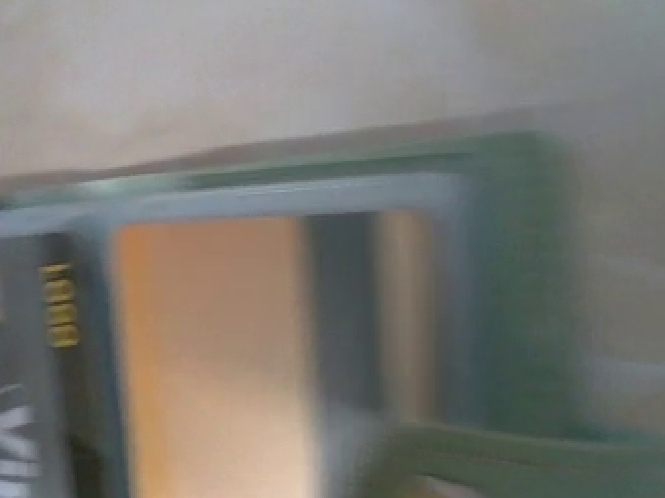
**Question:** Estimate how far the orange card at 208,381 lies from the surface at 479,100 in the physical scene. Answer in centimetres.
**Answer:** 6.2 centimetres

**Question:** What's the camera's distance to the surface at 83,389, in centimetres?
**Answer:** 13.7 centimetres

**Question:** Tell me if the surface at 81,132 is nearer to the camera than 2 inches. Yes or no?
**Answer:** no

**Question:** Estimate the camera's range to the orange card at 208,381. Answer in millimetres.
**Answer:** 129 millimetres

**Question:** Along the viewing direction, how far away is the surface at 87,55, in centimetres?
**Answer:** 14.0 centimetres

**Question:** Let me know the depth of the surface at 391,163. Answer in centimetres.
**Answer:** 12.0 centimetres

